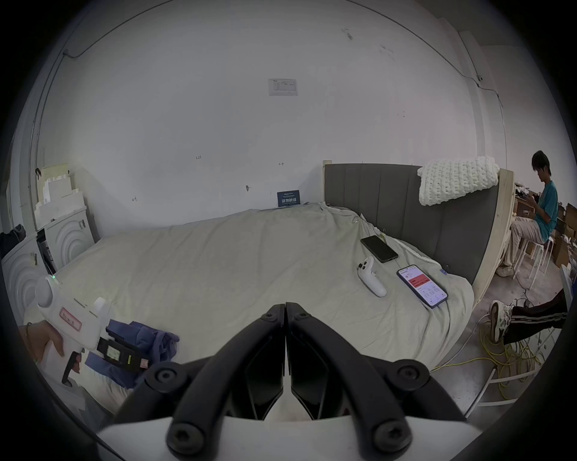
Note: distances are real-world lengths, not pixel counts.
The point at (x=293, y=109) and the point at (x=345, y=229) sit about 101.2 cm from each other.
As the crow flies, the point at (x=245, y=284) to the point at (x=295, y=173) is 102.3 cm.
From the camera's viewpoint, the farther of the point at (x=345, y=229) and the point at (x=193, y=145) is the point at (x=193, y=145).
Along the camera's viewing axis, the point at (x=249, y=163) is 116.4 cm out.
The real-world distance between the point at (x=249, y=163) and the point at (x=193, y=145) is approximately 44.5 cm.
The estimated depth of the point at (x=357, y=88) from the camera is 109.9 cm.
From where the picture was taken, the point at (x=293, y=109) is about 108.9 cm away.
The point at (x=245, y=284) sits 45.4 cm from the camera.
